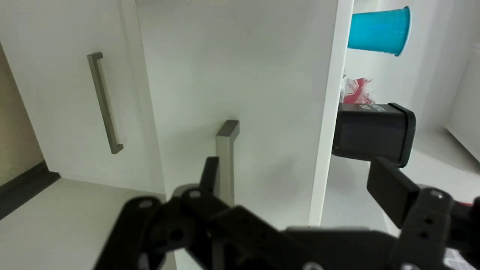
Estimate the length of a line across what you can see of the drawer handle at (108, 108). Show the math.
Actual size ≈ 25.7 cm
Edge pixels: (94, 53), (119, 151)
Size in pixels = sqrt((119 - 94)^2 + (151 - 53)^2) = 101 px
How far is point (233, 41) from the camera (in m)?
0.218
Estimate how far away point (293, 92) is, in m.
0.225
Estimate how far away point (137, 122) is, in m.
0.694
